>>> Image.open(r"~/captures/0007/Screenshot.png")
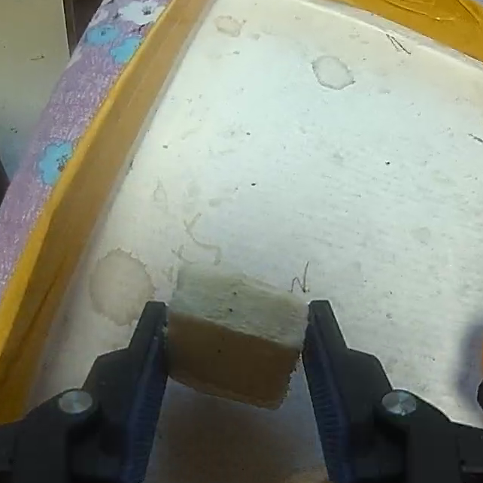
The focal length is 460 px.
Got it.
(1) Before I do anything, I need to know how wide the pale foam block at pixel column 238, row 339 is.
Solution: 3.1 cm
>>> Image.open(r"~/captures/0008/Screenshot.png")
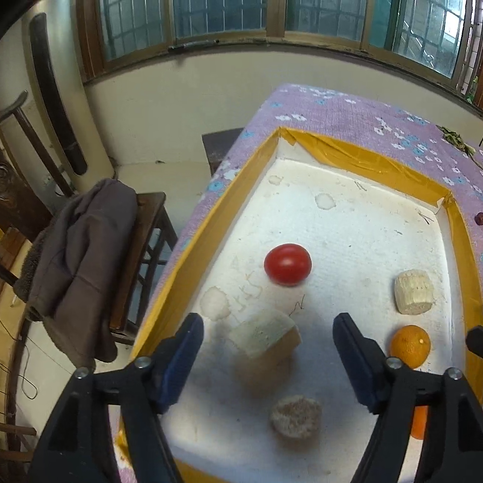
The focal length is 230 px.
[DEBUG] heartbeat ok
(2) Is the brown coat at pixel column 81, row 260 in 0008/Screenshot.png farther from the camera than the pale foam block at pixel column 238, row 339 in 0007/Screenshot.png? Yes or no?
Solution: yes
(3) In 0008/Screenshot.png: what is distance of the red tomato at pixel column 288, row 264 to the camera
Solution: 15.1 cm
